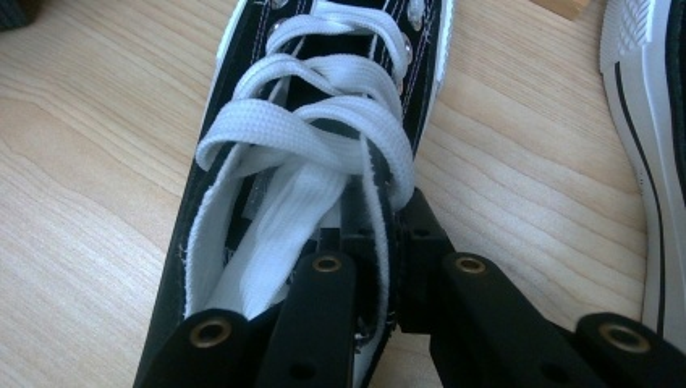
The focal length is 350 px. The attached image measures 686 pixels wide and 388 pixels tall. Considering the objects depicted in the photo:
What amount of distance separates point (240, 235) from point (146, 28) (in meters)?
0.137

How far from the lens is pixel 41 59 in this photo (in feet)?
0.554

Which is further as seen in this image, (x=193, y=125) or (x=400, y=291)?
(x=193, y=125)

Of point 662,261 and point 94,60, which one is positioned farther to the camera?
point 94,60

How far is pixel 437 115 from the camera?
16.1 cm

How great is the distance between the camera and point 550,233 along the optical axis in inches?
5.86

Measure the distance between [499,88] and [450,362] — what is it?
0.137 meters

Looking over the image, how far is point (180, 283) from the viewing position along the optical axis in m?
0.090

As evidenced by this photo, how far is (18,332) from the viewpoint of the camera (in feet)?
0.458

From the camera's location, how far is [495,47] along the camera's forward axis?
0.170m

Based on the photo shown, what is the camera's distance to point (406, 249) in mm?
81

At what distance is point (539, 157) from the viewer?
157mm

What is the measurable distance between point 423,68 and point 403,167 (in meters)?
0.053

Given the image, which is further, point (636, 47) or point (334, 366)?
point (636, 47)

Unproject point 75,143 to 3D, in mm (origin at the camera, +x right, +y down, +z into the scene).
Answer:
(-121, -23, 159)

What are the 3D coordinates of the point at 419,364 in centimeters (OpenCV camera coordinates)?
(3.0, 6.7, 13.7)

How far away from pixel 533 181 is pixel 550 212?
1.5cm

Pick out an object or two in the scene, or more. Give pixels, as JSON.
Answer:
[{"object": "high-top sneaker", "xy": [308, 162]}]
